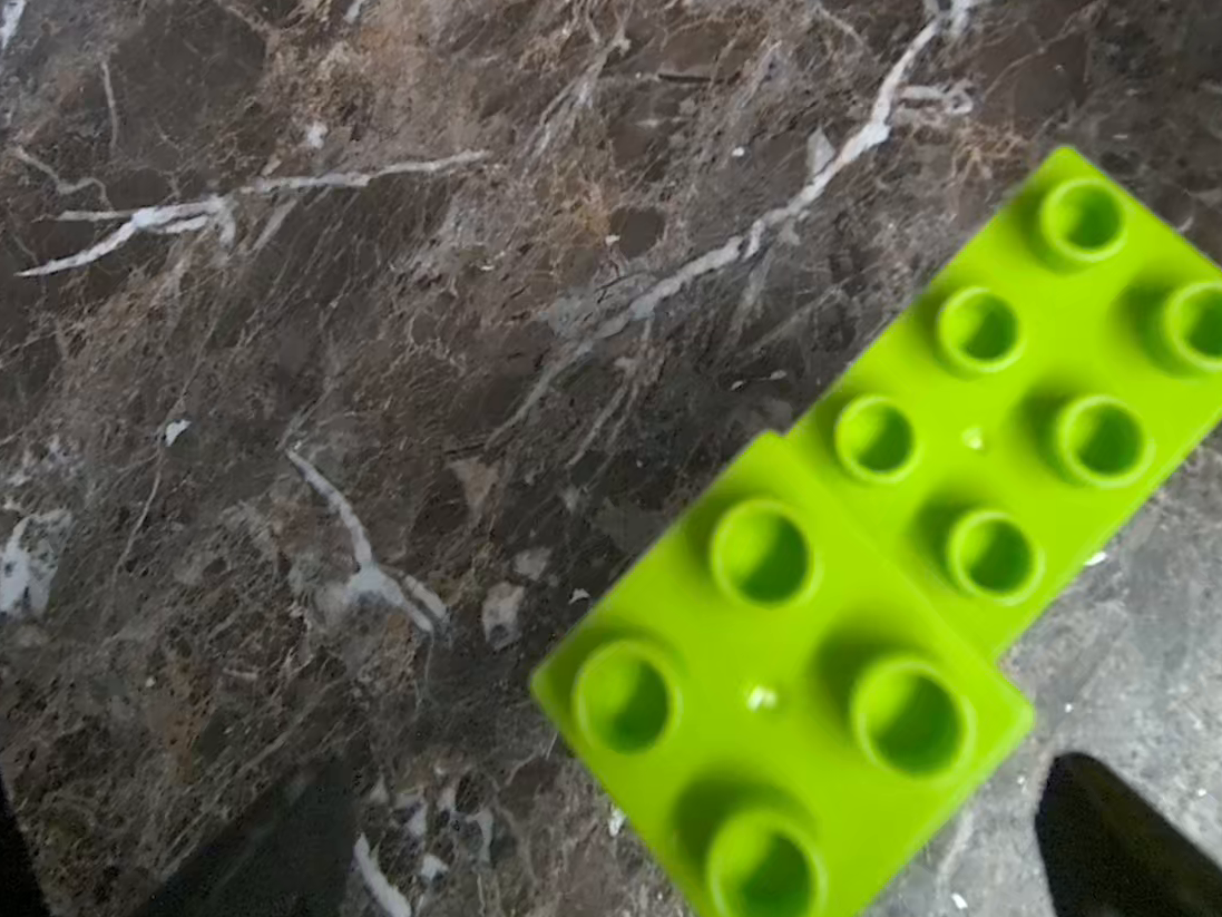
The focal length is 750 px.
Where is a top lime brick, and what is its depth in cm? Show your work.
Pixel: (785, 709)
Endpoints: (641, 836), (911, 585)
Apparent size = √((911 − 641)² + (836 − 585)²) = 369 px
True size ≈ 2.9 cm
Depth = focal length × true size ÷ apparent size = 750 × 2.9 ÷ 369 = 5.9 cm
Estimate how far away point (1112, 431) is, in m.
0.08
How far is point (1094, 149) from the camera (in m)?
0.21
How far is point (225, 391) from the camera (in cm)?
23.8
